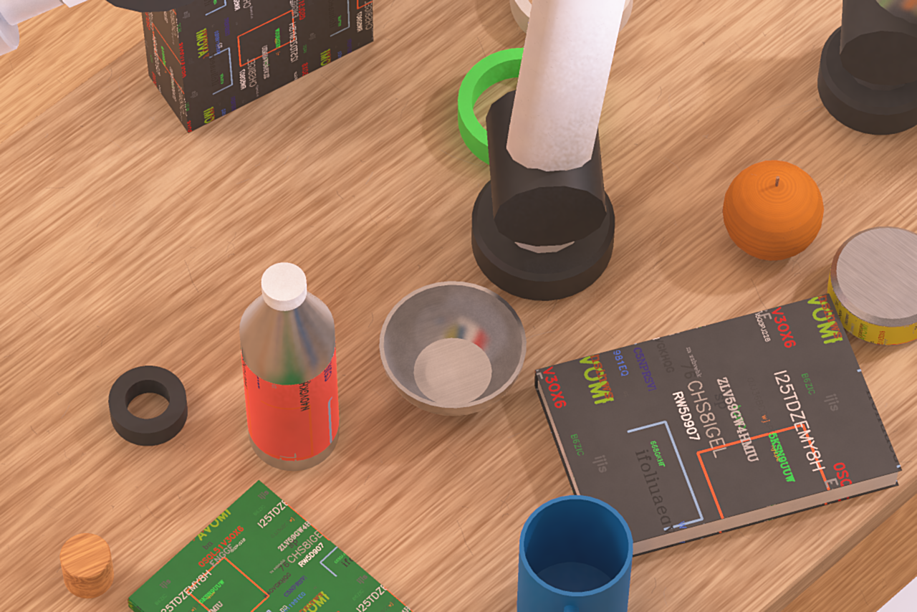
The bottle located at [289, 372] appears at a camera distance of 2.6 m.
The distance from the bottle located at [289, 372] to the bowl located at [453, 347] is 0.2 m.
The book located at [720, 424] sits 2.7 m from the camera.
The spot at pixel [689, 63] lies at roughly 2.9 m from the camera.
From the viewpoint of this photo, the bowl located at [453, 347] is 2.7 m away.
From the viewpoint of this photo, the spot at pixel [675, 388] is 2.7 m away.
